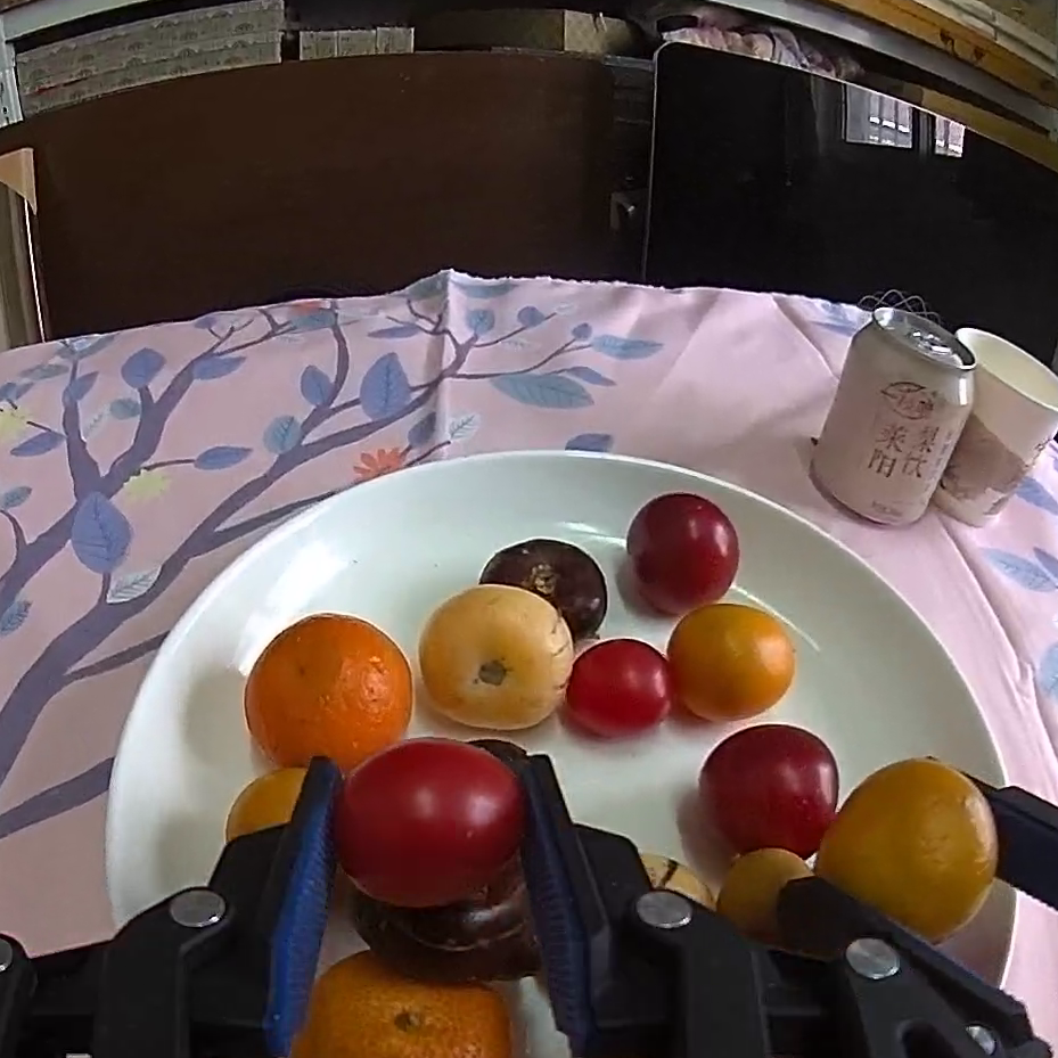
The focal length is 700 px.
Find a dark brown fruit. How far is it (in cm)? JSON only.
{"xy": [560, 572], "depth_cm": 22.1}
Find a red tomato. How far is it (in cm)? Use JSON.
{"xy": [427, 813], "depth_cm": 10.3}
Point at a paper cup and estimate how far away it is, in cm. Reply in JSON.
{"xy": [1003, 392], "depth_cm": 22.5}
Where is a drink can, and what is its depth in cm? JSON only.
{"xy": [895, 418], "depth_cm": 24.2}
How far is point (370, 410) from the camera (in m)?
0.33
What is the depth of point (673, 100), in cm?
69.3
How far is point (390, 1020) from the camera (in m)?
0.11
